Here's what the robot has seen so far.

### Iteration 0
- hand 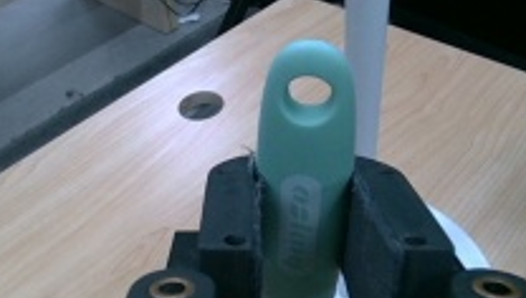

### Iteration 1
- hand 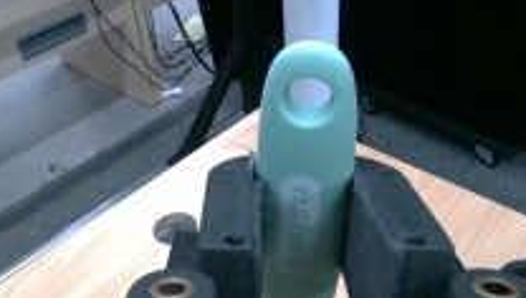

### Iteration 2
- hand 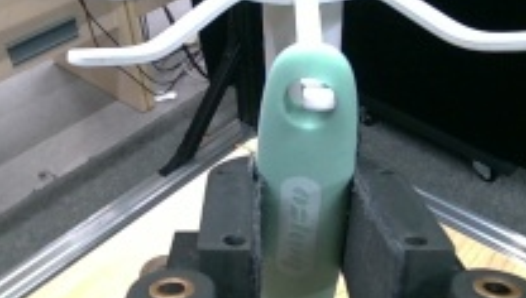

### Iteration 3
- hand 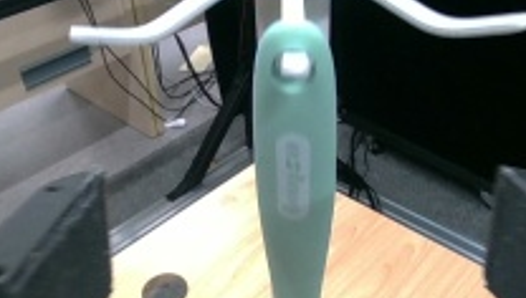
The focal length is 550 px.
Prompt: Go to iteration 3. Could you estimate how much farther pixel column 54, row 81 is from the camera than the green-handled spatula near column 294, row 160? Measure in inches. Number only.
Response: 58.3

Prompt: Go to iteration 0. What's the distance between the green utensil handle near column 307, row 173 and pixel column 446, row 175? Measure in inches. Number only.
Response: 16.6

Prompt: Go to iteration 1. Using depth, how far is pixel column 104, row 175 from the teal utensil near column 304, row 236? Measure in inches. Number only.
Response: 65.3

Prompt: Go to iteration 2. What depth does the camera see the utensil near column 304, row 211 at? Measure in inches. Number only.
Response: 4.2

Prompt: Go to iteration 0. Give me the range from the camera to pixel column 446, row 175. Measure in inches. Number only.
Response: 19.3

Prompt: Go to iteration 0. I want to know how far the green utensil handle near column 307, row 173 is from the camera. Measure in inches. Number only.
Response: 3.8

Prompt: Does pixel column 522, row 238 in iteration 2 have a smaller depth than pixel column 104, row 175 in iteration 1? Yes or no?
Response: Yes.

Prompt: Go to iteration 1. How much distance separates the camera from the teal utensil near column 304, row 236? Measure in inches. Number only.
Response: 4.3

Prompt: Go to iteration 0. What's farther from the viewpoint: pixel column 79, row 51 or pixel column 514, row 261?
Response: pixel column 79, row 51

